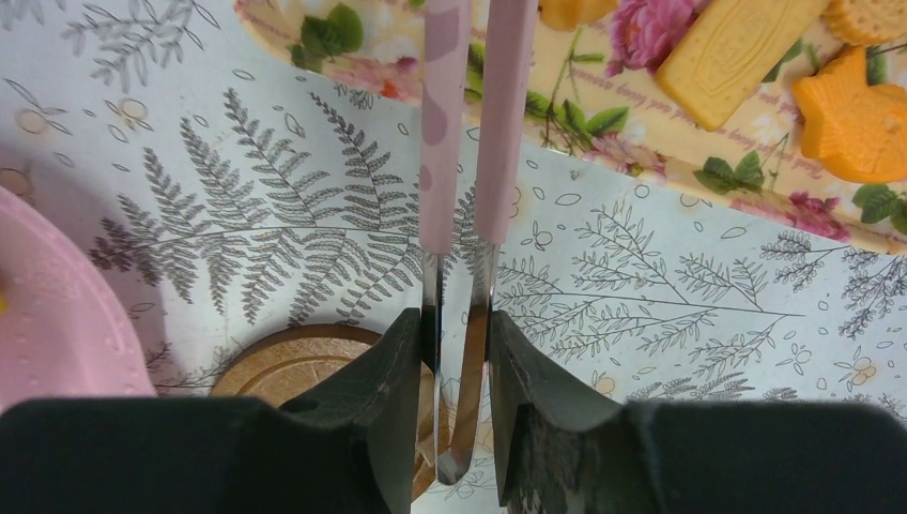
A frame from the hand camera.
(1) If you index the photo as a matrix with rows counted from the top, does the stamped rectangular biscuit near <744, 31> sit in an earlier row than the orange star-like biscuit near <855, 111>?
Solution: yes
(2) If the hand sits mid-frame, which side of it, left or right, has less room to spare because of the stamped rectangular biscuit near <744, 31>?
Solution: right
